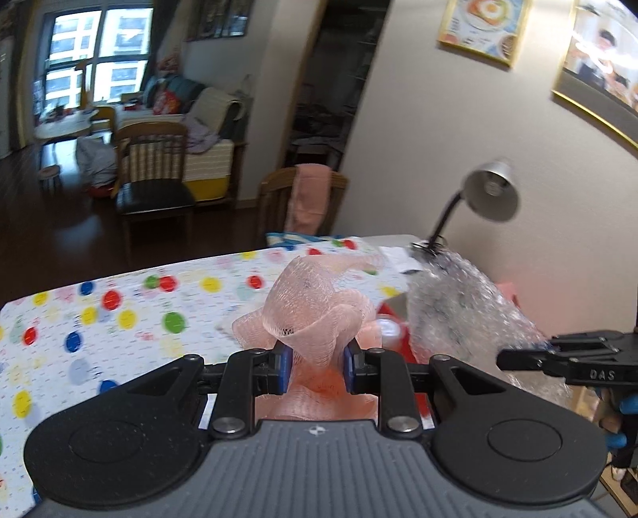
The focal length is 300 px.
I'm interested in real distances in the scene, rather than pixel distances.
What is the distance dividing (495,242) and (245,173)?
1.747 m

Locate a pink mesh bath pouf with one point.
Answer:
(314,307)

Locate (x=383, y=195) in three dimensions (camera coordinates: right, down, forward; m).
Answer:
(0.265, -0.268, 1.136)

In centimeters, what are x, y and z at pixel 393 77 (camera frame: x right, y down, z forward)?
(29.5, -70.7, 94.5)

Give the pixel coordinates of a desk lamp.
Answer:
[483,199]

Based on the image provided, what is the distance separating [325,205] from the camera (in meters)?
1.243

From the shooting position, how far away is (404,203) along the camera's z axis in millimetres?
1064

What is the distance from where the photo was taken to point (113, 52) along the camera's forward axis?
2.544 m

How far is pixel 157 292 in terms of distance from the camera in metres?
0.514

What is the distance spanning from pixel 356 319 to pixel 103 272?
5.609ft

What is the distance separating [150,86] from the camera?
112.63 inches

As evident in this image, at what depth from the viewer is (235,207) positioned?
2.098 metres

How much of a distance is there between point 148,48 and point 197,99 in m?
2.234

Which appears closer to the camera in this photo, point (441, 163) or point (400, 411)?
point (400, 411)

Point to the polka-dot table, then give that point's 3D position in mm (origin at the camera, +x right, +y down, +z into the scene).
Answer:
(119,318), at (-348, 98, 439)

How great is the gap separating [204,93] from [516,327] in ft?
8.159

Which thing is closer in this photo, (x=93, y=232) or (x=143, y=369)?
(x=143, y=369)

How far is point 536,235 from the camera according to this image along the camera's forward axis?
692 mm

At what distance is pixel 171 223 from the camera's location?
175.2 centimetres

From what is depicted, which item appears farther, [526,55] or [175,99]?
[175,99]
